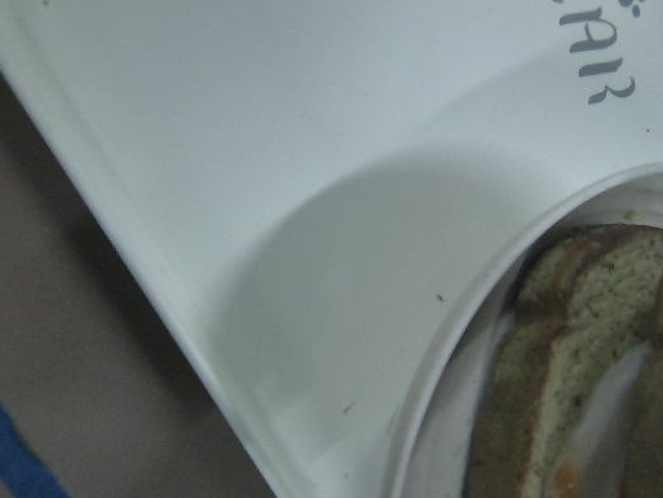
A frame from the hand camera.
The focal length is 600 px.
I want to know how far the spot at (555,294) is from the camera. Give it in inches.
roughly 6.1in

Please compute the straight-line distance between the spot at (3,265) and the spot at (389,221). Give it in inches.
roughly 4.3in

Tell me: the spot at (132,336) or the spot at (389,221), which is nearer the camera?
the spot at (132,336)

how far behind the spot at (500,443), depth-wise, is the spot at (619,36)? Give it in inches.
roughly 3.6in

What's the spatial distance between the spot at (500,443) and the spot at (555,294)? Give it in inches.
roughly 1.6in

